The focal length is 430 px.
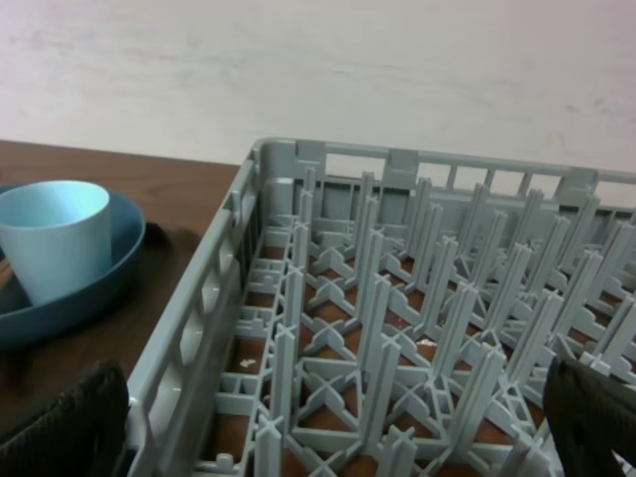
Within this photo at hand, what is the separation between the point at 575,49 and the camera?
0.500 metres

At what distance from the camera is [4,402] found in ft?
0.883

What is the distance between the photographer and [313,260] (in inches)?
16.66

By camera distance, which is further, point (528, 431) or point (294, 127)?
point (294, 127)

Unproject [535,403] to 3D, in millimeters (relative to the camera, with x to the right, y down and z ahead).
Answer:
(151, 114, 293)

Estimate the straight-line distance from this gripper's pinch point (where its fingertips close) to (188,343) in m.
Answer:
0.155

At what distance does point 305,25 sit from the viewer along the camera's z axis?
0.514 metres

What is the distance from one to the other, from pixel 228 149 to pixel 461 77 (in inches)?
12.63

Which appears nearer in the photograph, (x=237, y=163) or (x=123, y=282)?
(x=123, y=282)

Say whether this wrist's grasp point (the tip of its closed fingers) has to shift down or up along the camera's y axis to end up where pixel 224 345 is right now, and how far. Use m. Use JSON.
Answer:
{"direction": "down", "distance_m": 0.037}

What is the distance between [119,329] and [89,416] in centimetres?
27.1

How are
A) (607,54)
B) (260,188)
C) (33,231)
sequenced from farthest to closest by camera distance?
(607,54), (260,188), (33,231)

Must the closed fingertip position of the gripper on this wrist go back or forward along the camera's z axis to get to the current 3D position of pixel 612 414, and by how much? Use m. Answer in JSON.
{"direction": "back", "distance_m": 0.023}

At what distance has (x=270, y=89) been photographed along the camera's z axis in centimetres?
55.5

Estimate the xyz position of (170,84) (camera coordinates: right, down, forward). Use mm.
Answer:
(-193, -202, 563)

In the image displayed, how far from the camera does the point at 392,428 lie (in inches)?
9.79

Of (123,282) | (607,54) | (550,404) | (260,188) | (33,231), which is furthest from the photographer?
(607,54)

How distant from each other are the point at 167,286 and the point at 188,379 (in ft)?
0.551

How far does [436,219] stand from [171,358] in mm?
270

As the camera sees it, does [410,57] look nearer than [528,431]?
No

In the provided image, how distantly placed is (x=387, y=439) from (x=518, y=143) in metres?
0.456

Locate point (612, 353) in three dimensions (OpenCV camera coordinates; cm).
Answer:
(22.3, 8.7, 31.9)

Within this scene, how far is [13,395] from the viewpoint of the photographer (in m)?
0.273

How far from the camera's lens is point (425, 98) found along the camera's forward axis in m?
0.544

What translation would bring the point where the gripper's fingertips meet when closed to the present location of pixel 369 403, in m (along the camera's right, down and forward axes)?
(0.027, 0.059, 0.148)

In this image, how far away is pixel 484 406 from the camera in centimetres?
23.4

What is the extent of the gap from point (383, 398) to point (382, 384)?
0.010 metres
